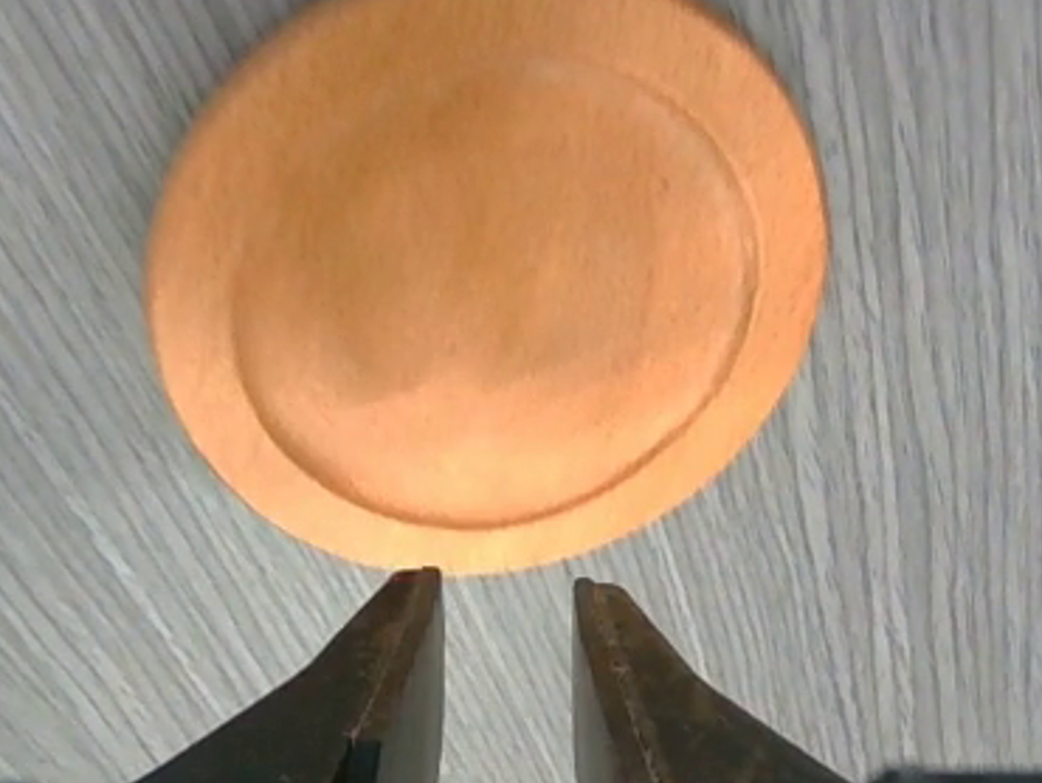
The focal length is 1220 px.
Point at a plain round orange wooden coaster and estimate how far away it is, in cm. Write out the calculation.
Position in the image: (494, 235)
Endpoints: (147, 260), (826, 260)
Span in the image = 826 - 147 = 679 px
Real span ≈ 8.8 cm
Depth = focal length · real span / span in the image = 1220 · 8.8 / 679 = 15.8 cm
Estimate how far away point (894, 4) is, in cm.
15.5
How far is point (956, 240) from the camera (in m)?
0.178
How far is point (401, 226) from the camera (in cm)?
15.1
